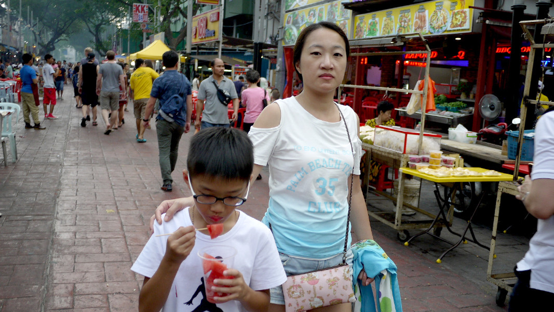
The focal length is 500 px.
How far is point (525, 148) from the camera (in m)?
5.094
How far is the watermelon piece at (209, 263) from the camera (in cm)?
156.8
